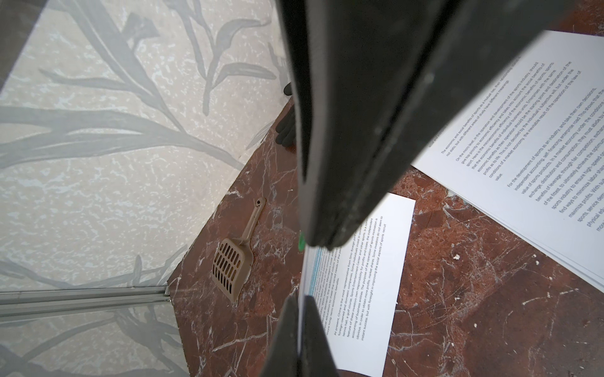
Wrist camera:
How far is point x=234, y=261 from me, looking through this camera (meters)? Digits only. 0.41
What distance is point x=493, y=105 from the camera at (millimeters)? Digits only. 269
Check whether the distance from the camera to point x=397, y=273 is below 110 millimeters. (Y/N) N
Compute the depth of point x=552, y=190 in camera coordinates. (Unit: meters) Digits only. 0.22
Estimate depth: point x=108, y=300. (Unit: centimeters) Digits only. 47
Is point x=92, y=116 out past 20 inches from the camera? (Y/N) N
